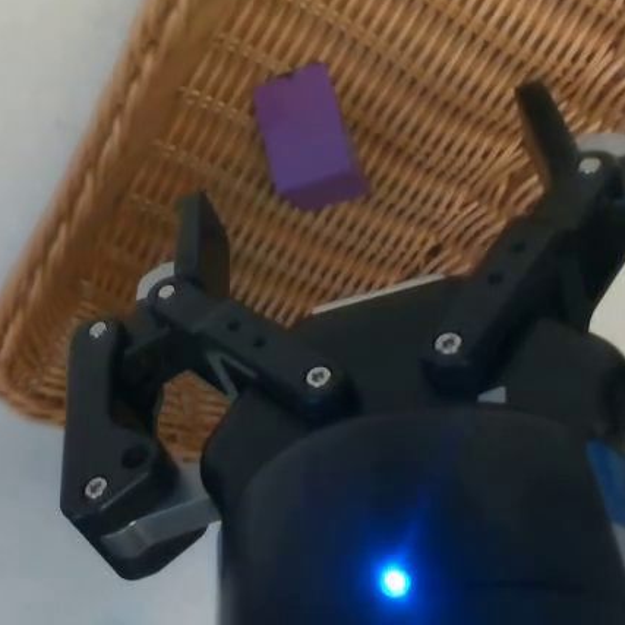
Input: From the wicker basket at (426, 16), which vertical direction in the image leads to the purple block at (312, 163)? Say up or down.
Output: down
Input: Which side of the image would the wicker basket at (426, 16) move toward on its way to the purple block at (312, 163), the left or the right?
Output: left
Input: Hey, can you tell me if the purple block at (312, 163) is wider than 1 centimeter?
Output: Yep
